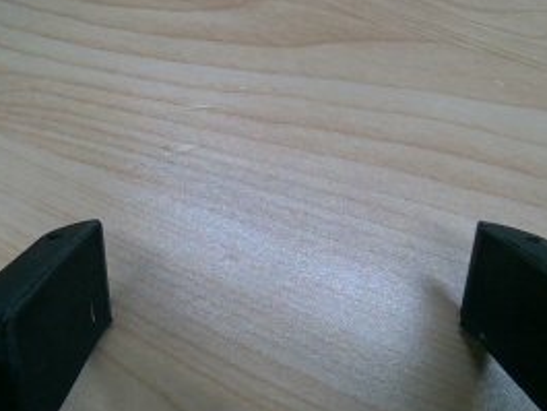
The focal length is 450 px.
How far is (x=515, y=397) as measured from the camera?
3.74 inches

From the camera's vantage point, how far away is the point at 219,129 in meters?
0.126

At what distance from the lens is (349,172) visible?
12.1 centimetres

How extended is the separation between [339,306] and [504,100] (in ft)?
0.274

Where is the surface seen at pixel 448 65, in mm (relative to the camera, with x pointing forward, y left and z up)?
(143, -54, 44)

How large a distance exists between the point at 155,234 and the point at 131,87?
0.050 meters

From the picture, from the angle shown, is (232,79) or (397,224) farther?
(232,79)

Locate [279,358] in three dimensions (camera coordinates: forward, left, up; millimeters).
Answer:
(96, -1, -33)

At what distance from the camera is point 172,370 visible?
3.67 inches

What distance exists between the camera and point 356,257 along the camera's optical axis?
10.9 cm

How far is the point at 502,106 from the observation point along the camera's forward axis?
0.136 meters

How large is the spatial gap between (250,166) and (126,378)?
0.198 ft

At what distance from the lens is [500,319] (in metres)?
0.080

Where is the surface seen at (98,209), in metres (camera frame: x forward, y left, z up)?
(0.111, 0.045, -0.001)

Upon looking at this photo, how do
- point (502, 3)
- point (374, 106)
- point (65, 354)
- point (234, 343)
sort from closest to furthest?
1. point (65, 354)
2. point (234, 343)
3. point (374, 106)
4. point (502, 3)

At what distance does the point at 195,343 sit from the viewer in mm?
96

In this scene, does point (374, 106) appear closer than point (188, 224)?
No

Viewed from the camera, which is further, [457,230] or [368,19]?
[368,19]

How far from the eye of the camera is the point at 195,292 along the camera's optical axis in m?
0.102

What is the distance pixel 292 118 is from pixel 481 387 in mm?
81

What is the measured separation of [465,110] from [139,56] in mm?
100

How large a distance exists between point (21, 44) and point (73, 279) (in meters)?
0.104

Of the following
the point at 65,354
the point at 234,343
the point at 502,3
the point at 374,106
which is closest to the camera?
the point at 65,354
